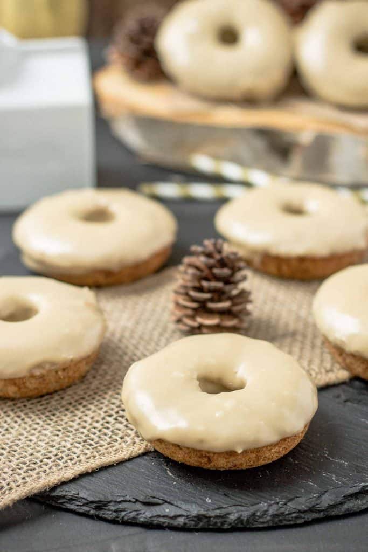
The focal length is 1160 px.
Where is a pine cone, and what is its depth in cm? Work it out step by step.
Position in the image: (210, 290)
Endpoints: (207, 332), (215, 239)
Size in the image = sqrt((215 - 207)^2 + (332 - 239)^2) = 93 px
True size: about 4.4 cm
Distance = focal length * true size / size in the image = 1160 * 4.4 / 93 = 54.9 cm
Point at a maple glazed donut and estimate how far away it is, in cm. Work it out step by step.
Position in the image: (220, 401)
Endpoints: (122, 394), (316, 406)
Size in the image = sqrt((316 - 122)^2 + (406 - 394)^2) = 194 px
True size: about 8.0 cm
Distance = focal length * true size / size in the image = 1160 * 8.0 / 194 = 47.8 cm
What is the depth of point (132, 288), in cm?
61.1
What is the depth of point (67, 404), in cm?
51.2
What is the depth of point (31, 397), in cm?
51.4
